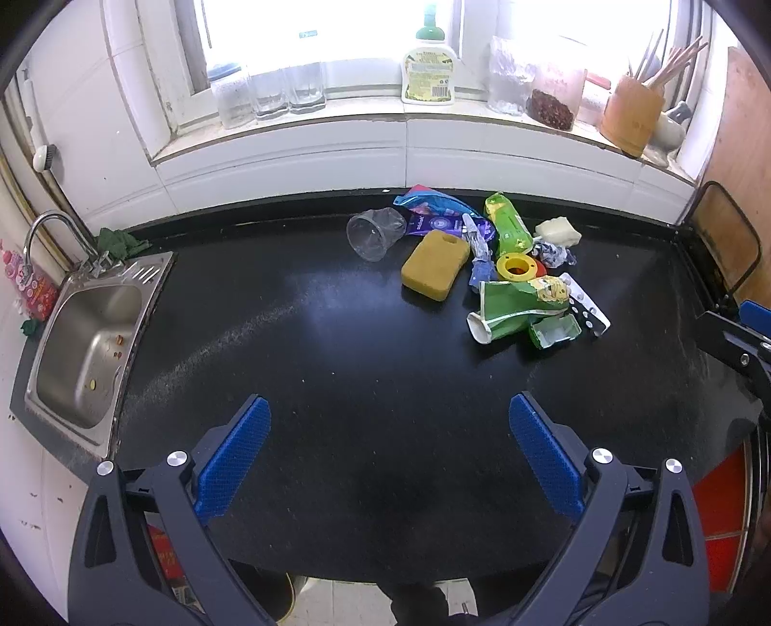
Question: Tell me the coordinates of the yellow sponge in the camera's frame of reference, where the axes are x forward, y left, z up, in cm.
Answer: (36.1, -5.4, 5.0)

